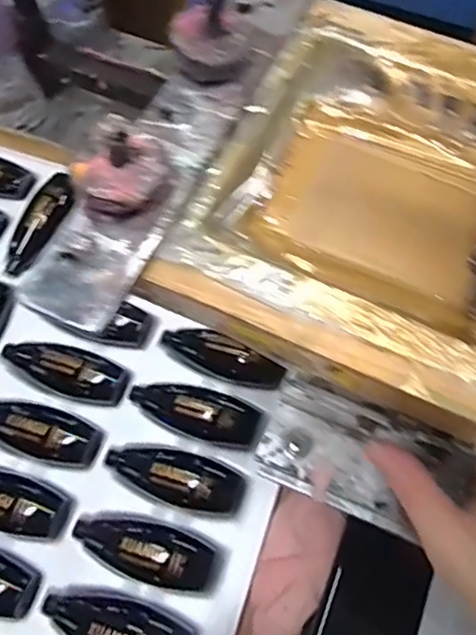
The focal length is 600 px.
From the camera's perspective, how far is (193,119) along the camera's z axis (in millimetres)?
228

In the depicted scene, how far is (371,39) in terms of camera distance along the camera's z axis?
9.91 inches

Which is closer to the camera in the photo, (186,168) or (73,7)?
(186,168)

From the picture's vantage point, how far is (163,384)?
0.493 meters

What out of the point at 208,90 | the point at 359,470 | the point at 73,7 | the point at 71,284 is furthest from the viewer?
the point at 73,7

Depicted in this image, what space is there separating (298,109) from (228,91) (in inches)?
1.55

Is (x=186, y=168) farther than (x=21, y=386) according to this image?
No

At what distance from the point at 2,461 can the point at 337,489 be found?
28.3 cm

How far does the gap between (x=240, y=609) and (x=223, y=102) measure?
0.353 metres

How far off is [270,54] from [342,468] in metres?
0.219

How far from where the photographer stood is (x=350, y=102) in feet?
0.847

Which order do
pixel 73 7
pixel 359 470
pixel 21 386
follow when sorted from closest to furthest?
pixel 359 470 < pixel 21 386 < pixel 73 7

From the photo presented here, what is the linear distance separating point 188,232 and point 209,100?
0.057 m

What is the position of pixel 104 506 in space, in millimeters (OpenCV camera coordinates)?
(-97, 138, 469)

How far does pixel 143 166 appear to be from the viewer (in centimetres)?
20.3

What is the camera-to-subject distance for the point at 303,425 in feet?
1.139

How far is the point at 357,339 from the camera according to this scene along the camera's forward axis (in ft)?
0.643

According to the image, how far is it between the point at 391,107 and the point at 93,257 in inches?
5.71

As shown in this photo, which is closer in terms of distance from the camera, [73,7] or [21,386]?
[21,386]

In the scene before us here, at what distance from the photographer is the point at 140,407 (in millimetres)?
490

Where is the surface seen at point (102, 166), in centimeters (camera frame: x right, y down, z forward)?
(-4.5, -5.0, 20.1)

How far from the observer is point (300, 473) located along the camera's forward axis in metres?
0.337

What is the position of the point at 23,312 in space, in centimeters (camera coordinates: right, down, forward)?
(-18.2, -0.5, 53.5)
